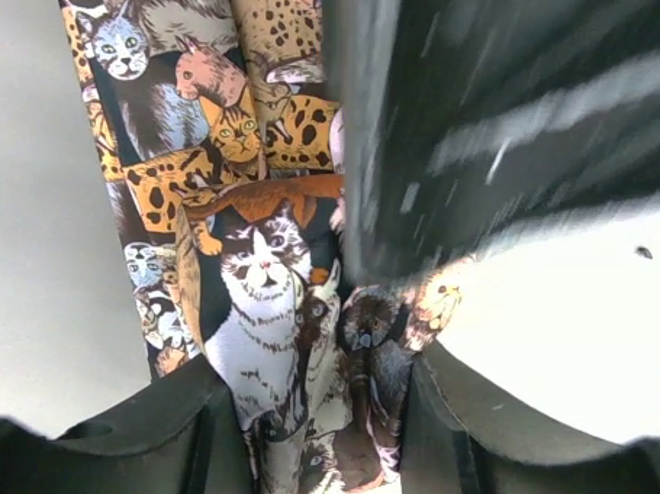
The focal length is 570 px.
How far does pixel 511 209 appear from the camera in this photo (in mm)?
78

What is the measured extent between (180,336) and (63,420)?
0.050 meters

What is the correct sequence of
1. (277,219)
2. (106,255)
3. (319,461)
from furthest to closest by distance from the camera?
(106,255), (319,461), (277,219)

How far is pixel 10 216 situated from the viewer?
145mm

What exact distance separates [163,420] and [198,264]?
0.026 metres

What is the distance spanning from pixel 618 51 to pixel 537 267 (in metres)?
0.102

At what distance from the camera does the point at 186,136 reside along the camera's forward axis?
126 millimetres

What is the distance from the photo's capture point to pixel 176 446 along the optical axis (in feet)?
0.213

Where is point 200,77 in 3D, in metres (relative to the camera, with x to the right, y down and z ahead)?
(-0.028, -0.037, 0.124)

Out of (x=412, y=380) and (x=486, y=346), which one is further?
(x=486, y=346)

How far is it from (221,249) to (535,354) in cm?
10.5

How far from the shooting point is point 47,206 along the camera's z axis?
0.472 ft

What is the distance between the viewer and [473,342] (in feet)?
0.519

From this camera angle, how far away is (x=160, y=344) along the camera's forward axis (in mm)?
152

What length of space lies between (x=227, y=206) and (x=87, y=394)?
3.81 inches

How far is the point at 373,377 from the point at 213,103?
0.068 meters

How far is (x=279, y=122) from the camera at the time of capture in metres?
0.130

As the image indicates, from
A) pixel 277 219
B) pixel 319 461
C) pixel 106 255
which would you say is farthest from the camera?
pixel 106 255

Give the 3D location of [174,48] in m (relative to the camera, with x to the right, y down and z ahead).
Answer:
(-0.034, -0.043, 0.122)

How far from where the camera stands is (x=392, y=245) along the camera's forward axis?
0.275ft

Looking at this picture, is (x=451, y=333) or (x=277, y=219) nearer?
(x=277, y=219)

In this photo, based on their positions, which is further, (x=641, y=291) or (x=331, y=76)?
(x=641, y=291)

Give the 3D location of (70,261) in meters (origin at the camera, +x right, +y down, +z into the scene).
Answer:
(-0.069, 0.004, 0.149)
